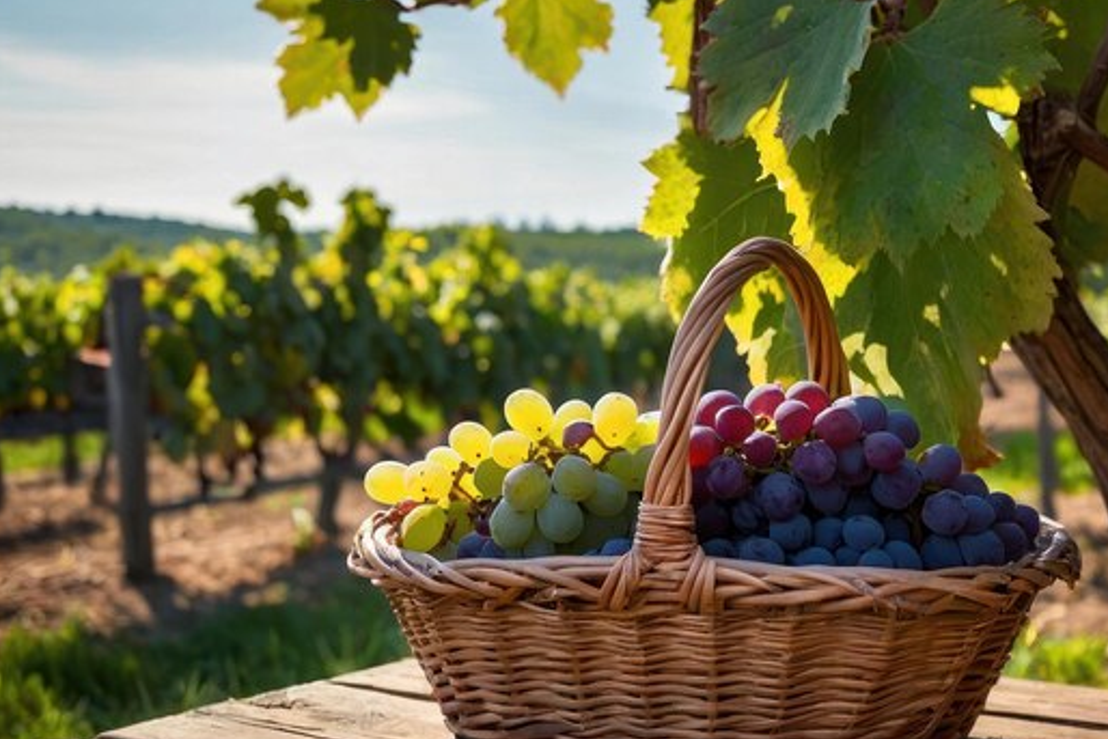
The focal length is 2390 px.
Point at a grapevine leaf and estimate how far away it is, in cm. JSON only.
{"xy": [949, 319], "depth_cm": 145.8}
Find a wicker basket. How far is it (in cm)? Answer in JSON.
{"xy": [712, 621], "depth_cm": 130.9}
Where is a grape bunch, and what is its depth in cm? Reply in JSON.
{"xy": [841, 485], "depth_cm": 135.5}
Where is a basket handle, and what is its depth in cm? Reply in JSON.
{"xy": [693, 371], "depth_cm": 130.5}
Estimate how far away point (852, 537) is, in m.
1.330
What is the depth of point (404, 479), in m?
1.496
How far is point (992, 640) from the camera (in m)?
1.377
